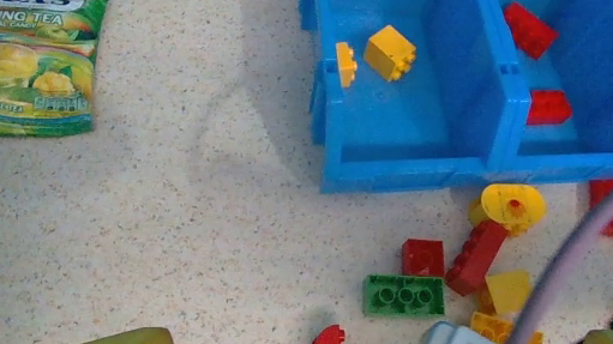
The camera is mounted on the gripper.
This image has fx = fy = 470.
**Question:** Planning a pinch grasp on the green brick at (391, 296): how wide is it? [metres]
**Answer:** About 0.033 metres.

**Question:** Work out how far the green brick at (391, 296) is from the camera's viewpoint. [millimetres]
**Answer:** About 378 millimetres.

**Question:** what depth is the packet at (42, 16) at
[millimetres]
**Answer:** About 406 millimetres.

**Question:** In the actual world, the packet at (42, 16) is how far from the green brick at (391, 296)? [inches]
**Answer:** About 15.3 inches.

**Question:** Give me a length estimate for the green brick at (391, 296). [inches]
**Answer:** About 2.6 inches.

